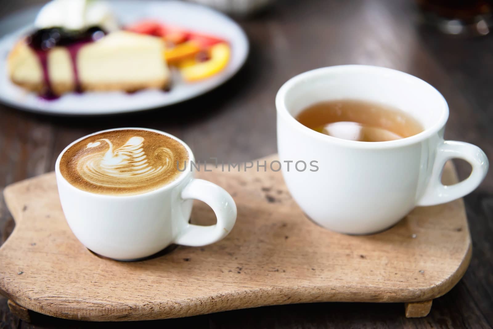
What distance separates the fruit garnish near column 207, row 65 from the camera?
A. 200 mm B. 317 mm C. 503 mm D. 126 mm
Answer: C
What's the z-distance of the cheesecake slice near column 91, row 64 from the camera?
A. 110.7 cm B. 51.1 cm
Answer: B
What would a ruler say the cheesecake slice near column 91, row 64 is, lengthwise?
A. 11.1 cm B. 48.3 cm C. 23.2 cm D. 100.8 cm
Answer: A
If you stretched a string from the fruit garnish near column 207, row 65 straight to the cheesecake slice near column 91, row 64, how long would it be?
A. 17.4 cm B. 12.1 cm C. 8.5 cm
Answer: C
